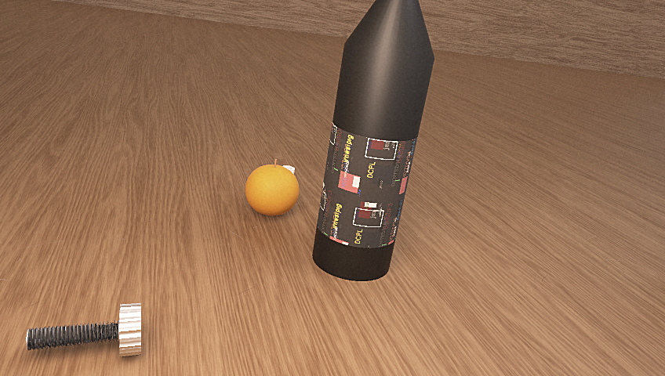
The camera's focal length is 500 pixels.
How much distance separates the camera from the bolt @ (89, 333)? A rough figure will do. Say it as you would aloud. Thirty-six centimetres.
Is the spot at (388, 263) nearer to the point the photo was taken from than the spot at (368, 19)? Nope.
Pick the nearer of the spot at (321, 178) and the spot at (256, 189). The spot at (256, 189).
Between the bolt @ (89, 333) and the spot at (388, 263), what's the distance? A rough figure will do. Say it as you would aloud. Thirty centimetres.
